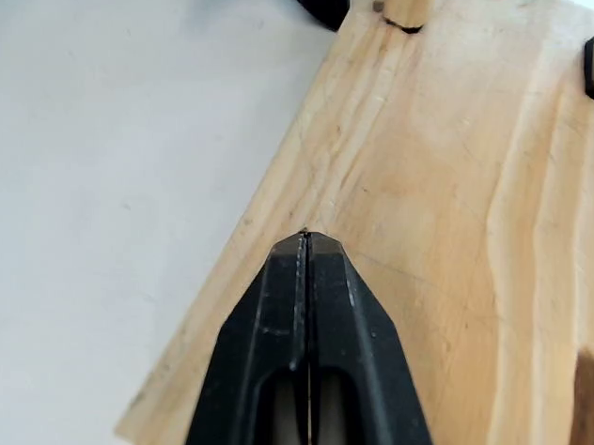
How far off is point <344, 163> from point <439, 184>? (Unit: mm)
39
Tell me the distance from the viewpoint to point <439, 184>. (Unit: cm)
11.3
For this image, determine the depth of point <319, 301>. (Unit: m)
0.063
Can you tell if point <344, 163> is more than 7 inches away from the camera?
No
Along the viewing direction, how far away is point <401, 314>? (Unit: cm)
9.6
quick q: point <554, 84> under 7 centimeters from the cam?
No
